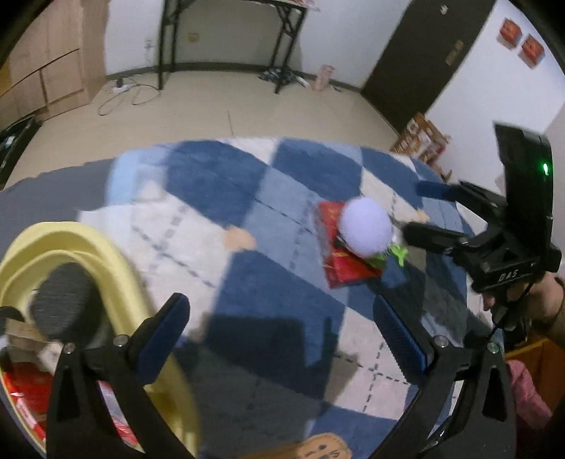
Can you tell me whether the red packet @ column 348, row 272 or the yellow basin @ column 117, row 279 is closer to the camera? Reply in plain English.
Looking at the red packet @ column 348, row 272 and the yellow basin @ column 117, row 279, the camera sits closer to the yellow basin.
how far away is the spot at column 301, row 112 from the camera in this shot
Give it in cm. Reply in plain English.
Along the camera's viewing axis, the spot at column 301, row 112 is 117.2 cm out.
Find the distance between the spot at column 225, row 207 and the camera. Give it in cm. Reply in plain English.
The spot at column 225, row 207 is at a depth of 20.4 cm.
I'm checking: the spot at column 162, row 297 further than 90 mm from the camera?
Yes.
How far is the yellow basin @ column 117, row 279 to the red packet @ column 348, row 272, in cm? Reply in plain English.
The estimated distance from the red packet @ column 348, row 272 to the yellow basin @ column 117, row 279 is 18.9 cm.
